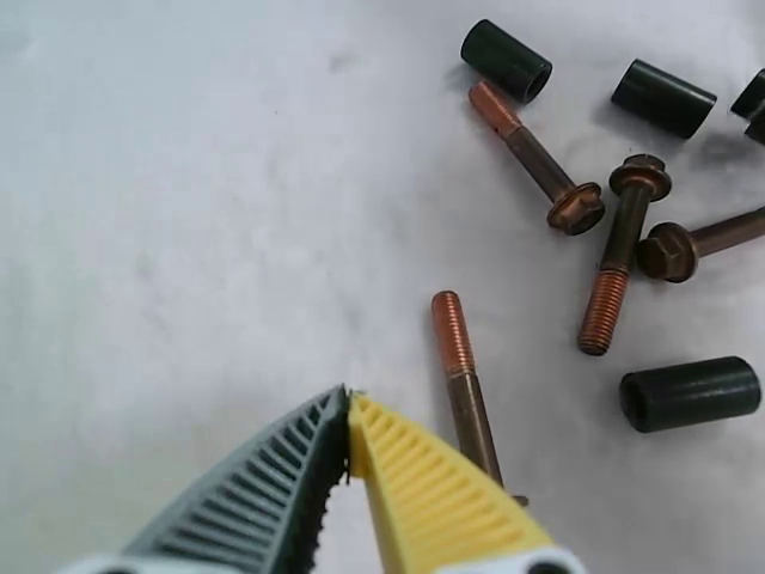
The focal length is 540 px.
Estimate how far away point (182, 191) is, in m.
0.224
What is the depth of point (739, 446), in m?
0.168
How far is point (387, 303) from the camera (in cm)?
19.7
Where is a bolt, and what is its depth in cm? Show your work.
Location: (463, 380)
Edges: (449, 392), (479, 385)
Span in pixels = √((479 - 449)² + (392 - 385)²) = 31 px
True span ≈ 1.0 cm
Depth = focal length × true span / span in pixels = 540 × 1.0 / 31 = 17.4 cm
